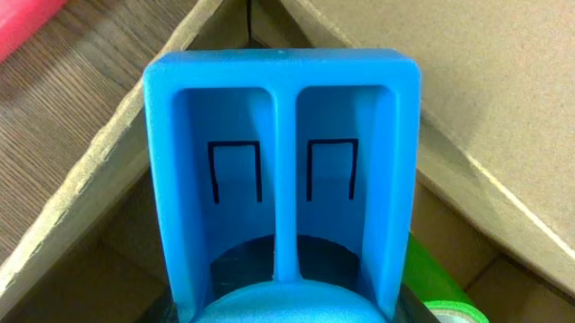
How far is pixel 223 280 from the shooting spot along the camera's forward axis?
0.255ft

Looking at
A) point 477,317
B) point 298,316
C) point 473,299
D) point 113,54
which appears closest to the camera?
point 298,316

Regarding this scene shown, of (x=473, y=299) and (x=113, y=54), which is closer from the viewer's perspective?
(x=113, y=54)

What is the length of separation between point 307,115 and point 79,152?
0.153 meters

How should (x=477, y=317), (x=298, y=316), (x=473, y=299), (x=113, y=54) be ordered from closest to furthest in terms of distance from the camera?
(x=298, y=316) < (x=477, y=317) < (x=113, y=54) < (x=473, y=299)

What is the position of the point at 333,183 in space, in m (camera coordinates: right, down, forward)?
(0.010, 0.005, 0.076)

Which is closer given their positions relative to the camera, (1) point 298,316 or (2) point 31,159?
(1) point 298,316

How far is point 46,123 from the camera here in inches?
6.91

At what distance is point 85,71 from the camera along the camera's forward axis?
172 millimetres

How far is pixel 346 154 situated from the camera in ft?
0.243

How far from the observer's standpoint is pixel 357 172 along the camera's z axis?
0.075 meters

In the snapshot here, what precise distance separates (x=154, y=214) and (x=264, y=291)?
0.137 m

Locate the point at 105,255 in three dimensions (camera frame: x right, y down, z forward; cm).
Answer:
(-9.3, 4.8, 18.2)

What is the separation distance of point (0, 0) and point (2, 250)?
4.84 inches

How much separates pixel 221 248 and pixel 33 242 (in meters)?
0.040

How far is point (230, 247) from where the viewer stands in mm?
80

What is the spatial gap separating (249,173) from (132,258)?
0.482ft

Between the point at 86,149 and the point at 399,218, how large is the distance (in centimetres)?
16.7

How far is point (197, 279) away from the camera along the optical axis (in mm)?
70

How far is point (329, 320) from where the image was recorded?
2.55 inches

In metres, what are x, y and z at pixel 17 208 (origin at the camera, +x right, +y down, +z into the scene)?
(-0.138, 0.024, 0.182)

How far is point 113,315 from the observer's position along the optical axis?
147 millimetres

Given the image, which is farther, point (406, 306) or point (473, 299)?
point (473, 299)
